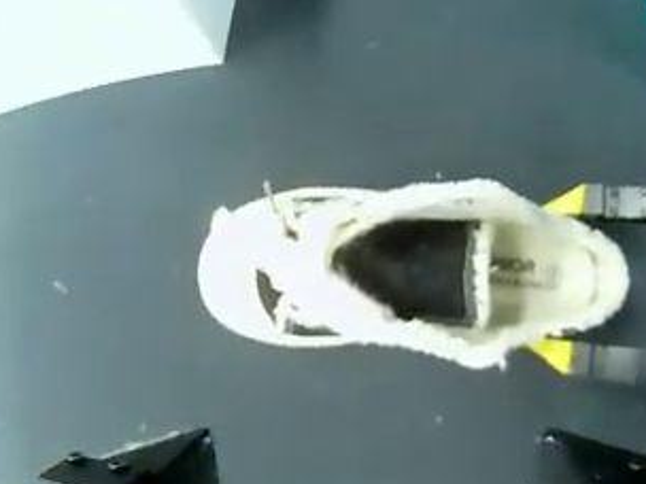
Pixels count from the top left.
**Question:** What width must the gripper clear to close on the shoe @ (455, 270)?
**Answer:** That'd be about 7.8 cm.

